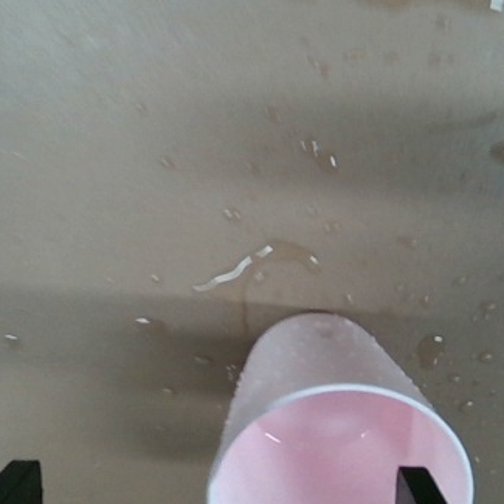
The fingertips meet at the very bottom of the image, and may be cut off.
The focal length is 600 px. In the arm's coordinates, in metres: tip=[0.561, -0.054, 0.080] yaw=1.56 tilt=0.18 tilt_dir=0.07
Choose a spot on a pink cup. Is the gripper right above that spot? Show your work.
Pink cup: at (326, 416)
Going straight down, the gripper lands at: (222, 463)
Error right in the picture ≈ 0.041 m
Error up in the picture ≈ -0.025 m (measured parallel to the ground, though from here the point appears above the landing spot)
Picture right, in the arm's axes = (cos(yaw), sin(yaw)) = (cos(1.56), sin(1.56)) = (0.011, 1.000)
Picture up, in the arm's axes = (-sin(yaw), cos(yaw)) = (-1.000, 0.011)
Move = error right × picture right + error up × picture up = 0.041 × (0.011, 1.000) + (-0.025) × (-1.000, 0.011) = (0.025, 0.041) m
Goal = tip + move = (0.561, -0.054) + (0.025, 0.041) = (0.586, -0.013) m
Distance to move = √(0.025² + 0.041²) = 0.048 m
Lined up (within 0.02 m)? 0.048 ≥ 0.02, so no
